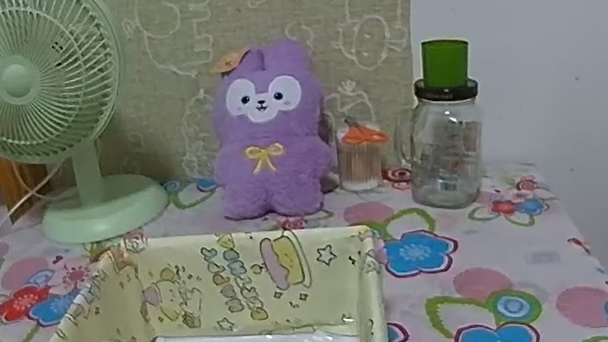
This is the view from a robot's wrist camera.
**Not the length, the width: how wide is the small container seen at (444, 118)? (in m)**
To fit around the small container seen at (444, 118), the fingers should spread 0.079 m.

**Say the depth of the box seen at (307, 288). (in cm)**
The distance from the camera to the box seen at (307, 288) is 40.8 cm.

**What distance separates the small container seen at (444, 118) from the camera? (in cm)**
In camera coordinates, the small container seen at (444, 118) has a depth of 61.1 cm.

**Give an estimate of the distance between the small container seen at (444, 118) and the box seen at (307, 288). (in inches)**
The vector from the small container seen at (444, 118) to the box seen at (307, 288) has a length of 11.1 in.

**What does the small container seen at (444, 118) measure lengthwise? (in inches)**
Physically, the small container seen at (444, 118) is about 7.4 in in length.

